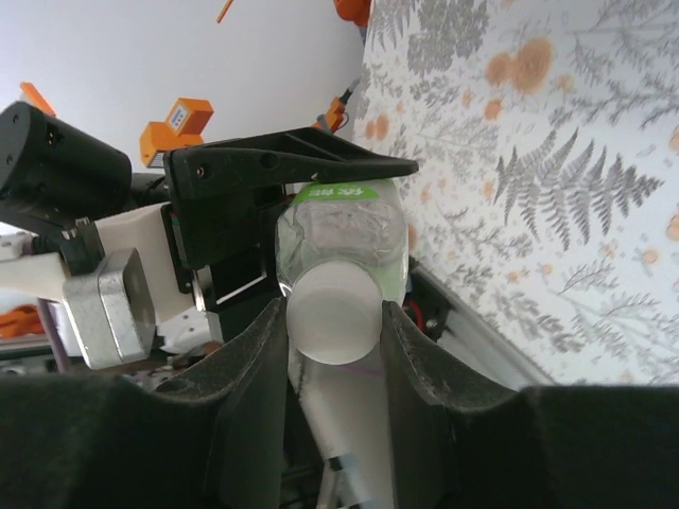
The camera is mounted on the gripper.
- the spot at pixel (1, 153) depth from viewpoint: 213 mm
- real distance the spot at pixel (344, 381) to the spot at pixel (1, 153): 721 mm
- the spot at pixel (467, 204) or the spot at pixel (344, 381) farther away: the spot at pixel (344, 381)
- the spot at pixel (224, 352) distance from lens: 93 mm
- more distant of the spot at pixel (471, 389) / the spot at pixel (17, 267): the spot at pixel (17, 267)
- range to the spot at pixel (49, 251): 166 mm
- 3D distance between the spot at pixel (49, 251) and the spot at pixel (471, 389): 171 mm
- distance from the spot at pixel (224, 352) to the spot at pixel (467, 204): 422 mm
